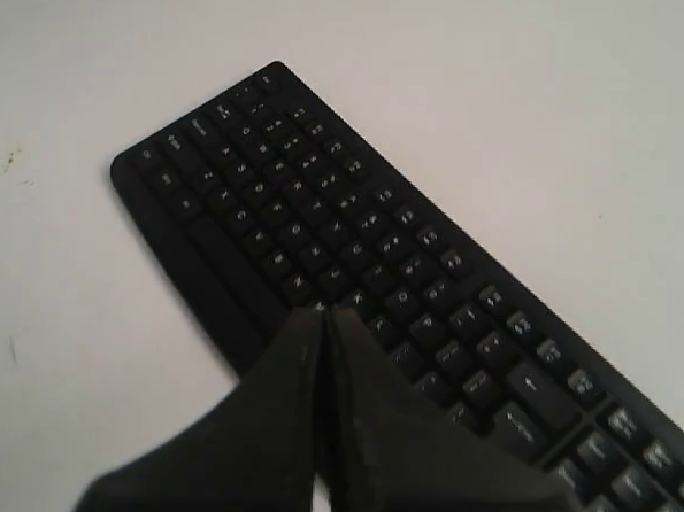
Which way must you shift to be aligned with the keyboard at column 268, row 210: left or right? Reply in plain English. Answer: Horizontally, the keyboard at column 268, row 210 is offset from the gripper to the left.
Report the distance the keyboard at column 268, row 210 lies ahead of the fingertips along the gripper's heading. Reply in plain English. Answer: Counting only the direction the gripper points, the keyboard at column 268, row 210 is ahead of the jaw tips by 21.5 cm.
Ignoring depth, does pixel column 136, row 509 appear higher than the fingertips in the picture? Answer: No.
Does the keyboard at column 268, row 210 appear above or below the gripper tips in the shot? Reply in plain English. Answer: In the shot, the keyboard at column 268, row 210 is above the gripper tips.
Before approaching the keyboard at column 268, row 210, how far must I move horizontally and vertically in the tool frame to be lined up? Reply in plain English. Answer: To line the gripper up with the keyboard at column 268, row 210 in its own frame, it should move 2.7 cm to the left and 3.9 cm down.
